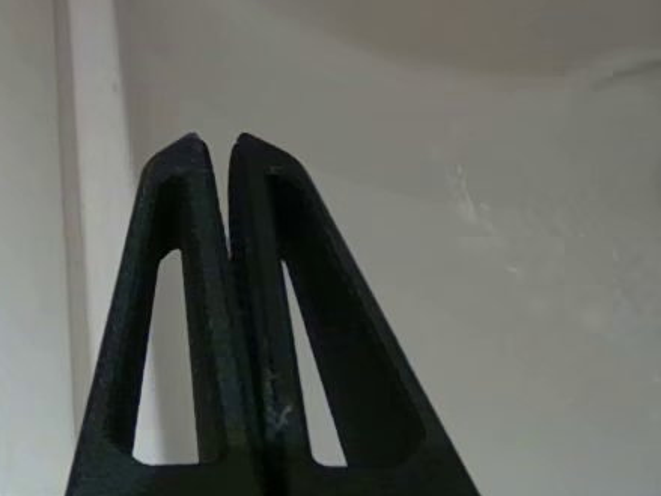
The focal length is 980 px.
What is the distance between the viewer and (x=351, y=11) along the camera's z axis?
0.456 m

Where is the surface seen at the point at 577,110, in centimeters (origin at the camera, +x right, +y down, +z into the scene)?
(11.3, -6.5, 49.2)

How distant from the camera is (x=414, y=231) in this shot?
1.384 ft

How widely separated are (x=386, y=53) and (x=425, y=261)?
0.114 metres

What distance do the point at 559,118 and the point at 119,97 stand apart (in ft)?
0.869

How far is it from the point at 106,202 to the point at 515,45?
0.287 m

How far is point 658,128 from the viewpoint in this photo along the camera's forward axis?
0.492 m

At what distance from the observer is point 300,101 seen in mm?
446

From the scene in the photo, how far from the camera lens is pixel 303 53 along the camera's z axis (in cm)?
45.4

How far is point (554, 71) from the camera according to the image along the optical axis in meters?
0.497

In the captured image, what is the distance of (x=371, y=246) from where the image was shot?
0.410 m

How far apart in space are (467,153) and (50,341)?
235 millimetres

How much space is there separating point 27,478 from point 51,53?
0.590 ft

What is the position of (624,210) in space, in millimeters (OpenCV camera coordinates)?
(124, -17, 457)

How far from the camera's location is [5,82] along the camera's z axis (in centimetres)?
35.5

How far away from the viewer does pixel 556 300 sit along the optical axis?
41.6 centimetres

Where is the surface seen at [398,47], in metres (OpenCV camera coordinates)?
(0.030, -0.094, 0.472)
